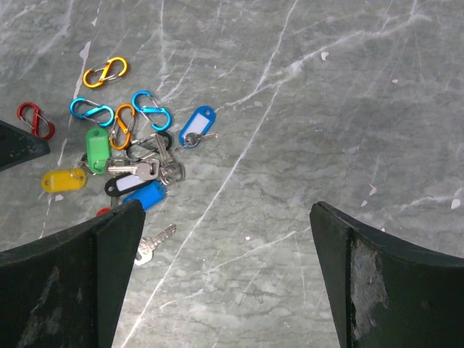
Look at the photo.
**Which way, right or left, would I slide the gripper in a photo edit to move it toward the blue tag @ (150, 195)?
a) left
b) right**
a

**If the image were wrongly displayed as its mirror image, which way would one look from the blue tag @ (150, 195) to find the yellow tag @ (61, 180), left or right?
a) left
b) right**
b

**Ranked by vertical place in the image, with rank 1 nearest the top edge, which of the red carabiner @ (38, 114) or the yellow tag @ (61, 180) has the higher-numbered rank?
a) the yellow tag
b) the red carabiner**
a

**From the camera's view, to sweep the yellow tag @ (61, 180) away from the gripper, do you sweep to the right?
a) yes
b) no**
b

